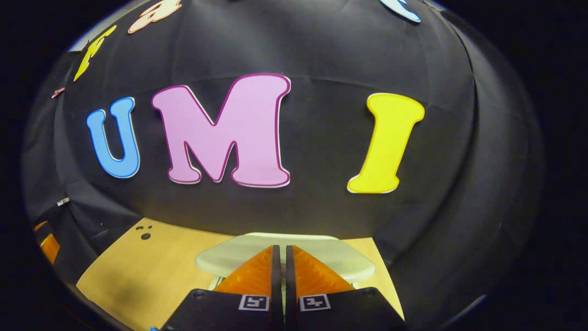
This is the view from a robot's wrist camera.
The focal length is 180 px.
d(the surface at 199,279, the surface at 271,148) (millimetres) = 508
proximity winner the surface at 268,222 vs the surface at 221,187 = surface at 221,187
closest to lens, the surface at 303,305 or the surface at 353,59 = surface at 303,305
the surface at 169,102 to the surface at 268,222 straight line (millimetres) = 480
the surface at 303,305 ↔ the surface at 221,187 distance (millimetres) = 440
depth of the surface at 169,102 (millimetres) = 323
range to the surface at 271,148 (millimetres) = 387
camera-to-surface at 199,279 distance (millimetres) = 384
